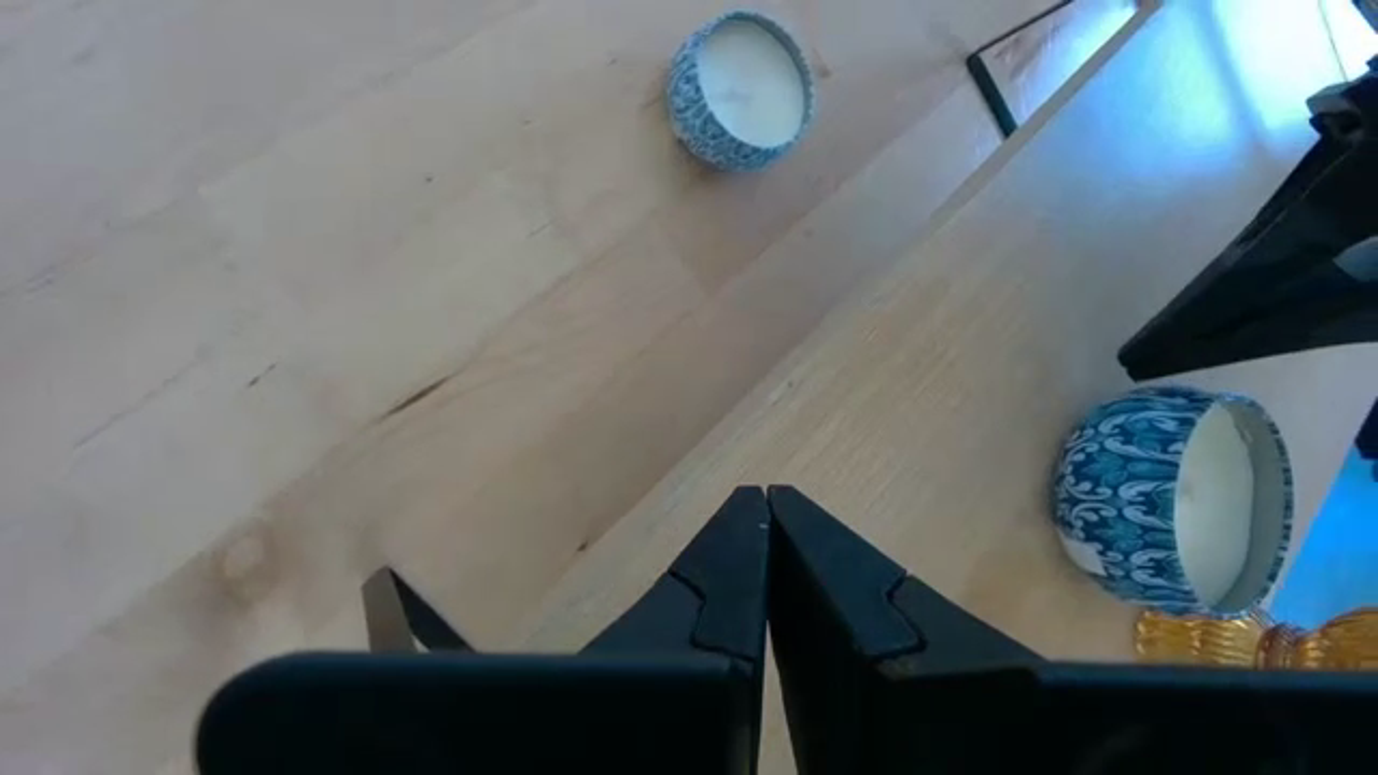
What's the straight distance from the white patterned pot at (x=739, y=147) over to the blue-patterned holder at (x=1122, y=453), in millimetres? 187 millimetres.
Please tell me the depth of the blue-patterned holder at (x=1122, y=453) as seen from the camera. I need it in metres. 0.180 metres.
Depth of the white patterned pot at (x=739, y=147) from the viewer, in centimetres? 29.0 centimetres.
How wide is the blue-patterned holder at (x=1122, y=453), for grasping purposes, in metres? 0.063 metres.
